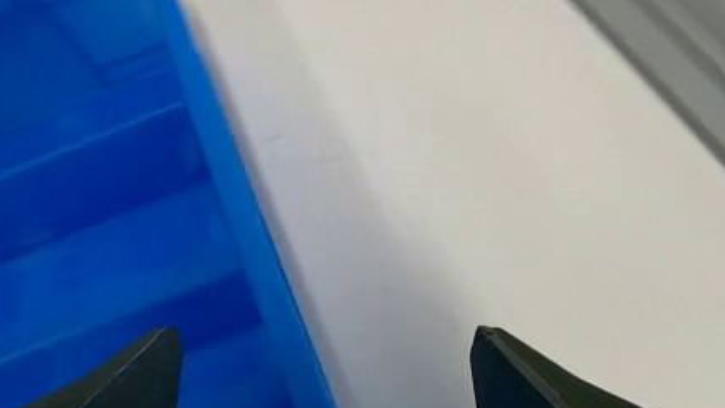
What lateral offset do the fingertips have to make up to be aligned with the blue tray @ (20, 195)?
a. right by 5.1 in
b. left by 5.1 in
b.
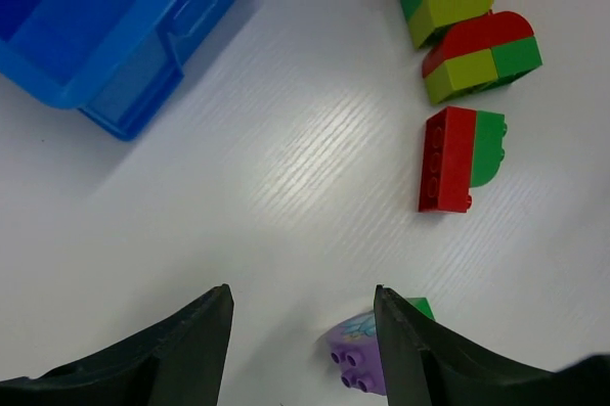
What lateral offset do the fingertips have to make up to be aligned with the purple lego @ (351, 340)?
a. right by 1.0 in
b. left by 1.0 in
a.
